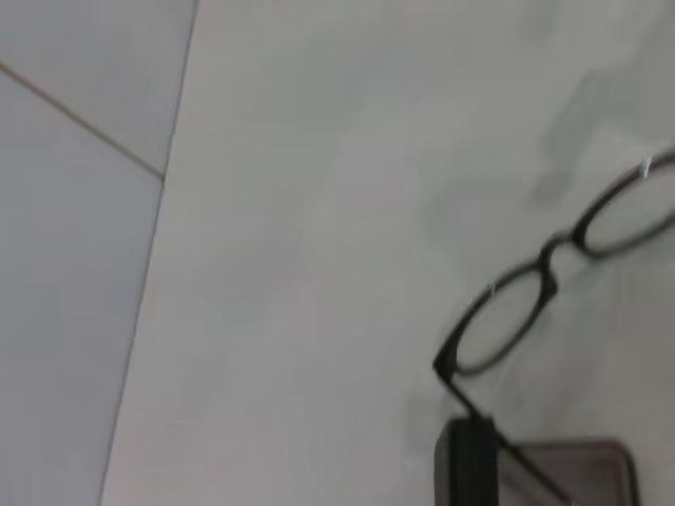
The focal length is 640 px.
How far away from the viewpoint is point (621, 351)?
0.930 ft

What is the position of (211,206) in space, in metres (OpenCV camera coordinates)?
(-0.084, -0.035, 0.454)

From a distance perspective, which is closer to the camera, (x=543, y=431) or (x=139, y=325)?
(x=543, y=431)

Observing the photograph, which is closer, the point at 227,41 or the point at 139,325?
the point at 139,325

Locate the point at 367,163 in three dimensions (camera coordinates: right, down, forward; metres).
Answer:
(0.023, -0.057, 0.397)

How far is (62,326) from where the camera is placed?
390 mm

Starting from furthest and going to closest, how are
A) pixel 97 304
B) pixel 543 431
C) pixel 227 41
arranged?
1. pixel 227 41
2. pixel 97 304
3. pixel 543 431

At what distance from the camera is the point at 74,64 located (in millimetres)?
419

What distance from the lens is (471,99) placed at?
375 millimetres

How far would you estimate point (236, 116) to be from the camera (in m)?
0.475

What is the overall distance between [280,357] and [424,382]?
9.2cm

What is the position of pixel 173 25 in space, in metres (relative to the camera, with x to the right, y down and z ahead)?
(-0.124, -0.182, 0.510)

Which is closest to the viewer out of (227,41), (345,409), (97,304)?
(345,409)

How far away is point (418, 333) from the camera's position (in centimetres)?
33.6

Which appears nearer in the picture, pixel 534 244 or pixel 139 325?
pixel 534 244

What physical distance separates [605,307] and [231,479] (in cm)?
21.7

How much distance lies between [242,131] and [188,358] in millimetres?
168

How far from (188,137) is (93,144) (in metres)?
0.084

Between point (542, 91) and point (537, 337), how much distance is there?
0.454 feet

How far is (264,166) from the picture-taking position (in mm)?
442

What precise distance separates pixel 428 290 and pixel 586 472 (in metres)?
0.117

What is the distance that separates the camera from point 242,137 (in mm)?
464

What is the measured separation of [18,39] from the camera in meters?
0.384
